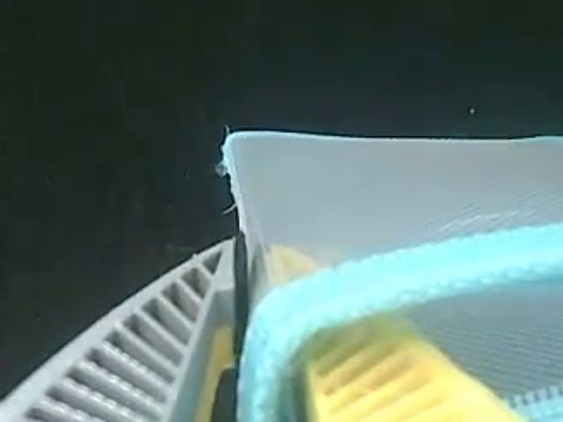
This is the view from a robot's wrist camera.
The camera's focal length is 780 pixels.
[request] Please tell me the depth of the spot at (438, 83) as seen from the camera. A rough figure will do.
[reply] roughly 261 millimetres
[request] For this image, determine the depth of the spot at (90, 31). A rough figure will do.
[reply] roughly 270 millimetres
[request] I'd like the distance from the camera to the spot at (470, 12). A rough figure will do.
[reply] roughly 263 millimetres
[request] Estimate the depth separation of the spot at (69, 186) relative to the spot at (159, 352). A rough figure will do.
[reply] roughly 157 millimetres
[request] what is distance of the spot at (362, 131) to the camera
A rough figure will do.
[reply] roughly 262 millimetres
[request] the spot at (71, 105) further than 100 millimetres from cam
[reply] yes
